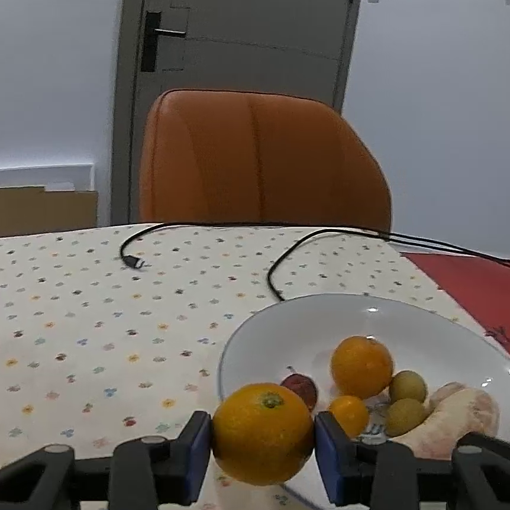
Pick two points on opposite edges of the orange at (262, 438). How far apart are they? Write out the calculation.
True span ≈ 3.4 cm
Endpoints: (262, 383), (262, 484)
Span in the image = 484 − 383 = 101 px
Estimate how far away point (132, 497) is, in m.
0.076
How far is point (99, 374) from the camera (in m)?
0.273
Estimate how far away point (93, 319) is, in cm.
32.4
